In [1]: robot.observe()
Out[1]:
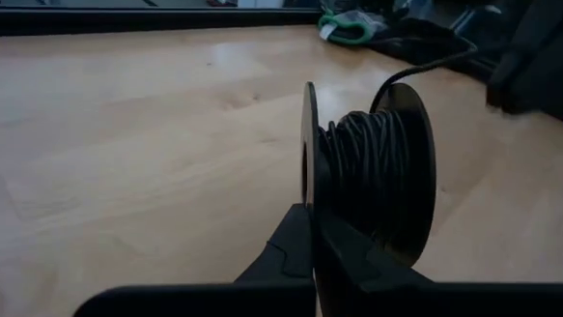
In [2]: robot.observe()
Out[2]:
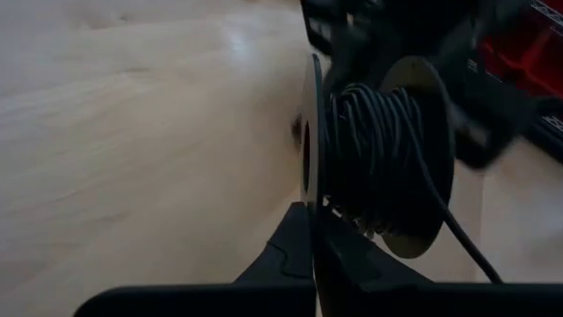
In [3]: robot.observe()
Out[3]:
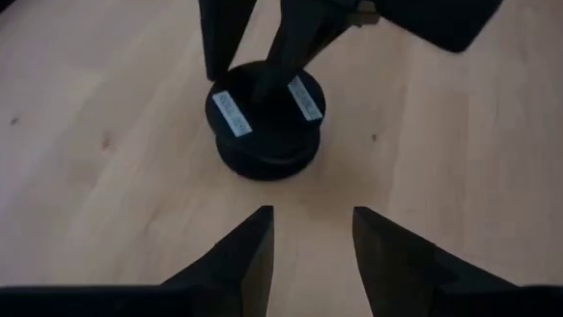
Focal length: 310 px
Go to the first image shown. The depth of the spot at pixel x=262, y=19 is 44.9 cm.
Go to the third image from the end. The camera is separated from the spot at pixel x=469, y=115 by 37.7 cm.
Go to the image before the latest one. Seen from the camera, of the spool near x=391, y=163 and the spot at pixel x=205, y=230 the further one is the spot at pixel x=205, y=230.
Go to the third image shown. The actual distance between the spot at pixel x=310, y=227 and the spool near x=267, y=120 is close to 6.4 cm.
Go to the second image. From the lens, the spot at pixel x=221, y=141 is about 19.2 cm away.
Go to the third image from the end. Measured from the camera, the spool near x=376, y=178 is 11.2 cm away.
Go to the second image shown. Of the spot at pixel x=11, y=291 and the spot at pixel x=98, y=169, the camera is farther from the spot at pixel x=98, y=169.
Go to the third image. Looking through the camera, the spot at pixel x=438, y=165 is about 19.4 cm away.
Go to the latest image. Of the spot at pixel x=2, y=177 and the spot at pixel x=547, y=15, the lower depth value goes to the spot at pixel x=2, y=177.
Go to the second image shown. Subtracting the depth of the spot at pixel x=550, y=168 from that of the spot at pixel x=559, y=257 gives -15.5 cm.
